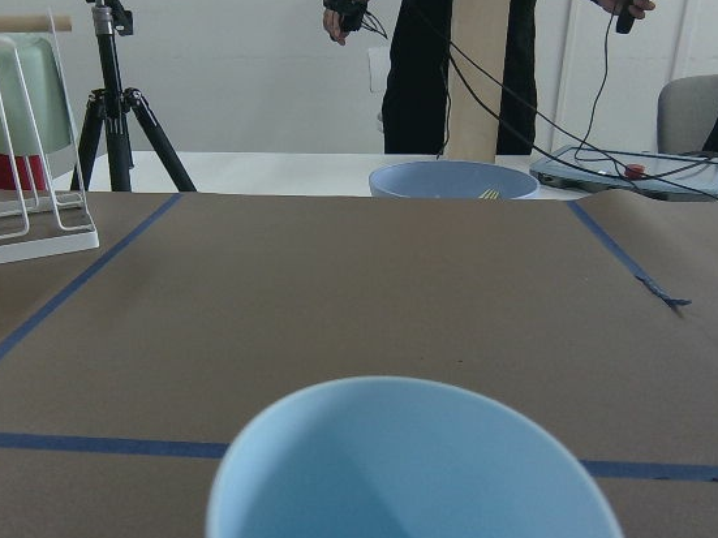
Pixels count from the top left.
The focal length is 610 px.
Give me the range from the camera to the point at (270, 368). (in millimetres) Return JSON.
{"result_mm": 326}

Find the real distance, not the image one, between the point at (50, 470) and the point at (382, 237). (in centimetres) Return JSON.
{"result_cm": 32.7}

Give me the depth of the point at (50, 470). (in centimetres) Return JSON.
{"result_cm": 25.0}

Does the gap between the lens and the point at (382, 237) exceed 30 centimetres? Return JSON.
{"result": true}

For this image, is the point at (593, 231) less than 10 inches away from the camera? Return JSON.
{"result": false}

